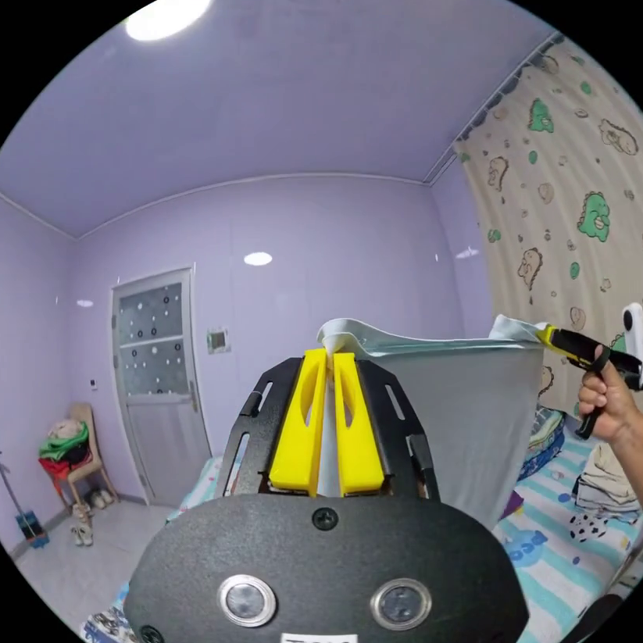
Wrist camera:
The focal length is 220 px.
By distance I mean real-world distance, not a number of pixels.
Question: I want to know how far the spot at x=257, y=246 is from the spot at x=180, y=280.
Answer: Straight line: 0.66 m.

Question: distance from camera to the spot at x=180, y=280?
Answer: Around 1.53 m.

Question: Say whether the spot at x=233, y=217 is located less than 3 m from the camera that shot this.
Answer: yes

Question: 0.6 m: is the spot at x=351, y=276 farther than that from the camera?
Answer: yes

